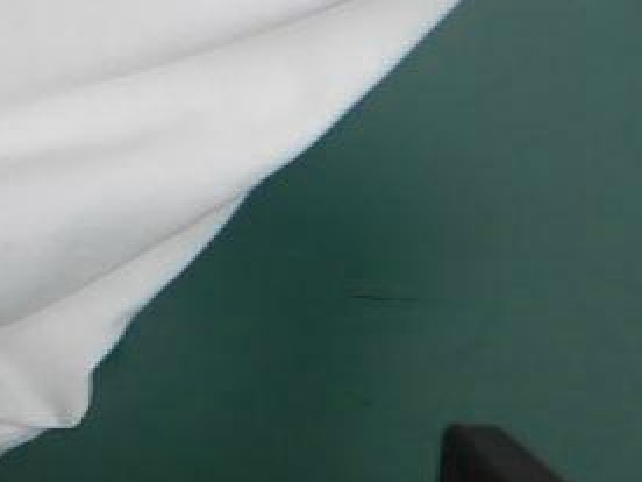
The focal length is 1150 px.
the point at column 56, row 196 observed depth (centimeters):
23.8
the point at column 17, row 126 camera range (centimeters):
23.7
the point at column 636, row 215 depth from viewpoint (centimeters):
26.9
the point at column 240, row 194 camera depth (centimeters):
25.6
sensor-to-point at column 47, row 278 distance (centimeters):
24.4
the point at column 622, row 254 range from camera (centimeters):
27.0
